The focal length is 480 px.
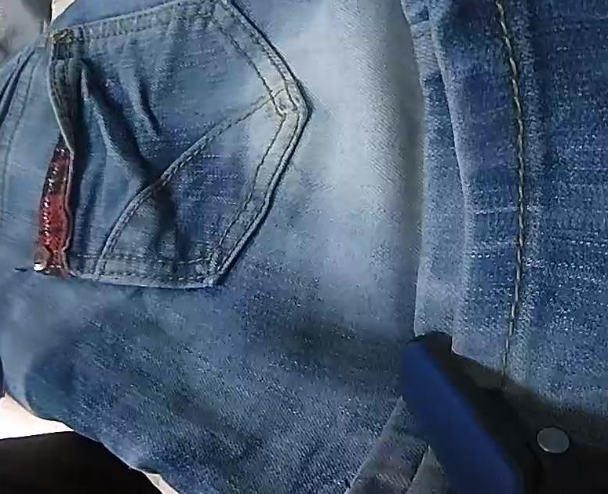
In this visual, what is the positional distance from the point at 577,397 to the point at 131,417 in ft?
0.420

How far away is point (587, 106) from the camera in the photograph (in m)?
0.083

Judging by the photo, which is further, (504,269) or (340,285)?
(340,285)

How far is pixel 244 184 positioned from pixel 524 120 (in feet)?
0.284

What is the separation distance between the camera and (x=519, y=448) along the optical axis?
82 mm

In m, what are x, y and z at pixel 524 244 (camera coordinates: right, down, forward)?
(0.046, 0.001, 0.093)

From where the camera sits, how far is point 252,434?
0.425 ft

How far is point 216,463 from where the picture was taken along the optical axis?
0.128m

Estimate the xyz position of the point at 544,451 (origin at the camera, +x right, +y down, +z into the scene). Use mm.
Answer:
(49, 41, 81)

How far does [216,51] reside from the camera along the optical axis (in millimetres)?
156

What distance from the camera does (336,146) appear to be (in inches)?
5.15

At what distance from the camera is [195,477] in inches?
5.07

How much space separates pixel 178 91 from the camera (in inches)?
6.37

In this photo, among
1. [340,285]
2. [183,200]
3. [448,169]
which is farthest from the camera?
[183,200]

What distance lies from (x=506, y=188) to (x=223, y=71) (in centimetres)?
10.4

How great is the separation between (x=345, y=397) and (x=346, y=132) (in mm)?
70

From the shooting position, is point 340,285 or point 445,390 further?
point 340,285
